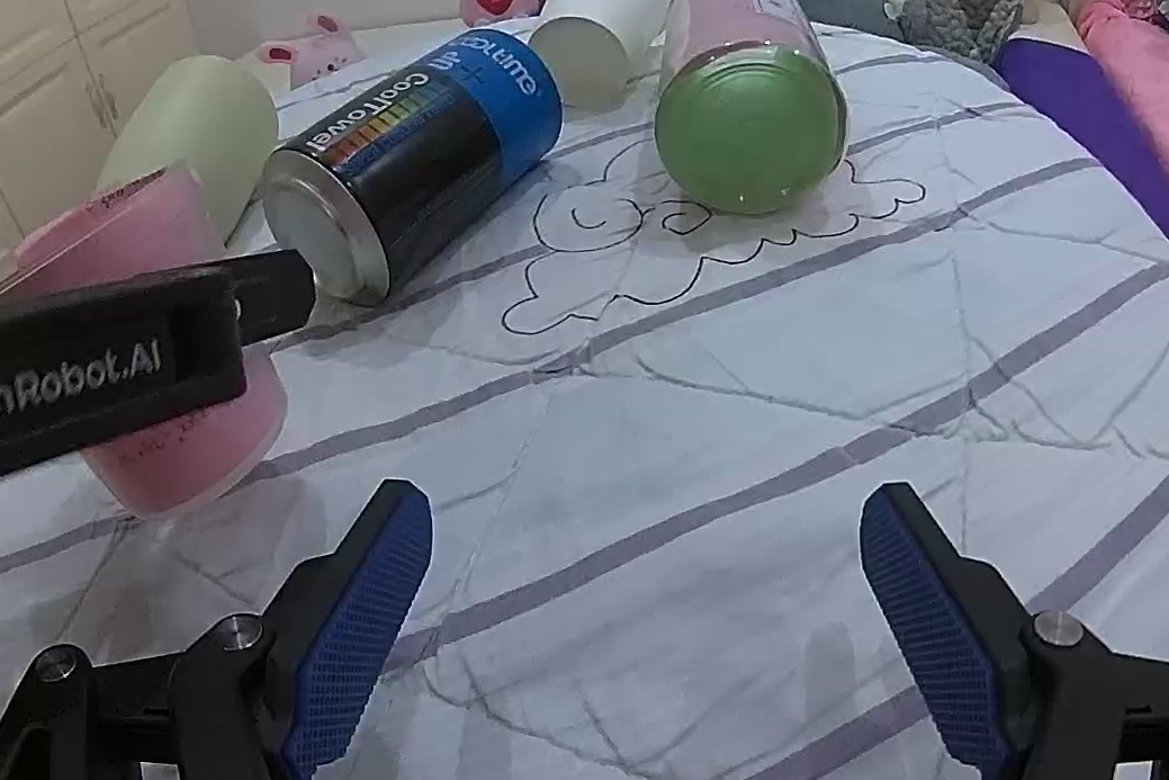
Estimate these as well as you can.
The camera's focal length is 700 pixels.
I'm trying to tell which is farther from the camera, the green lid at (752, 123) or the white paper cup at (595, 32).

The white paper cup

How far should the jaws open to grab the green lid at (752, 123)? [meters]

Approx. 0.064 m

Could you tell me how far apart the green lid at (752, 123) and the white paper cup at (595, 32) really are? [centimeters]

Approx. 12.2 cm

